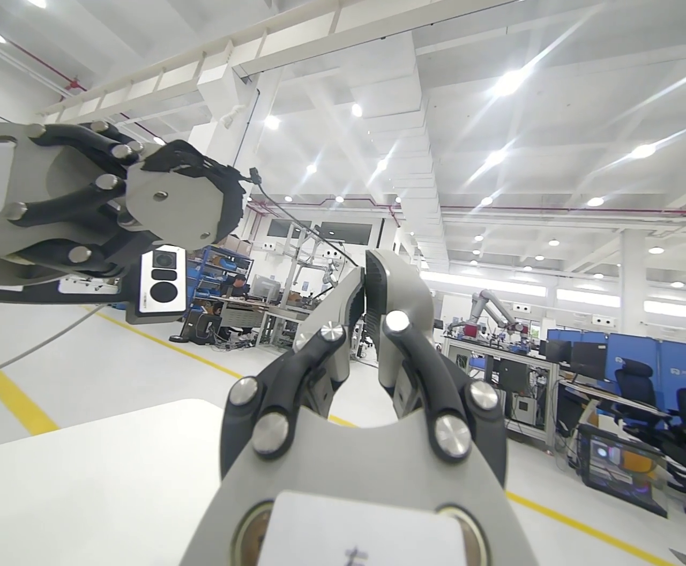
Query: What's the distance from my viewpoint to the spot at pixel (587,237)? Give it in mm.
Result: 5706 mm.
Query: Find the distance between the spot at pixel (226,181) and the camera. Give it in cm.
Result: 12.5 cm.
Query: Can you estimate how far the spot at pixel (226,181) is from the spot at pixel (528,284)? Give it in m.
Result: 7.904 m.
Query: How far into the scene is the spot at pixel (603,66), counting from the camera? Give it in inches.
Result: 119.3 in.
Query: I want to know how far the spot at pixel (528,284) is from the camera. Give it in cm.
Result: 652.5 cm.
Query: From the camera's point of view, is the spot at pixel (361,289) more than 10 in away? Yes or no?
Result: No.
